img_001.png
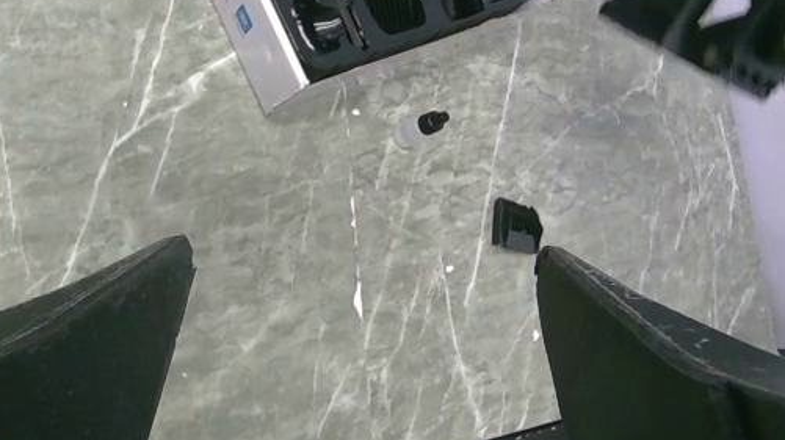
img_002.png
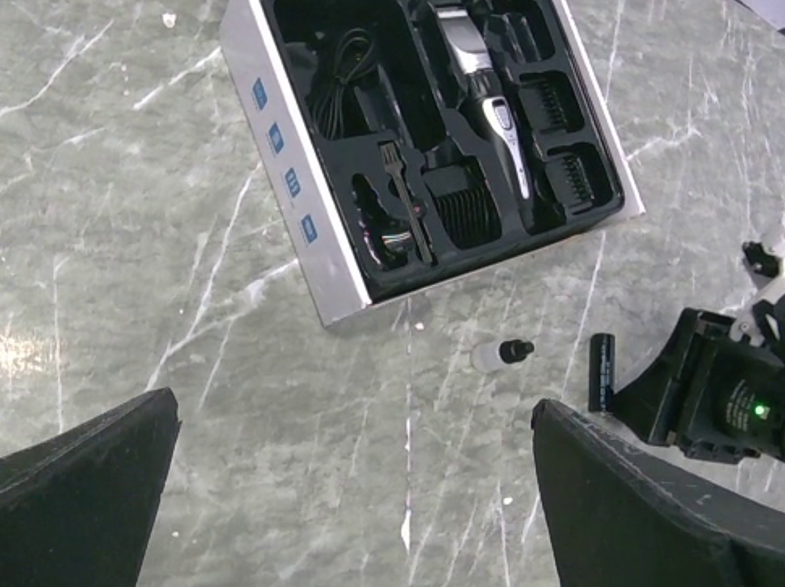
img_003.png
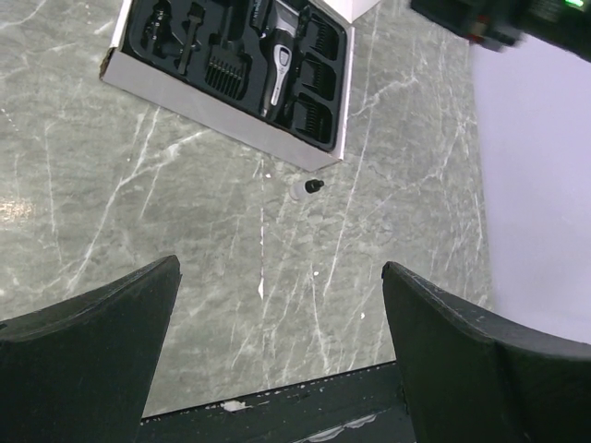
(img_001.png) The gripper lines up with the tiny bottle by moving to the right.
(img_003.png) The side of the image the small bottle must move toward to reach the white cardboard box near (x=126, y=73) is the left.
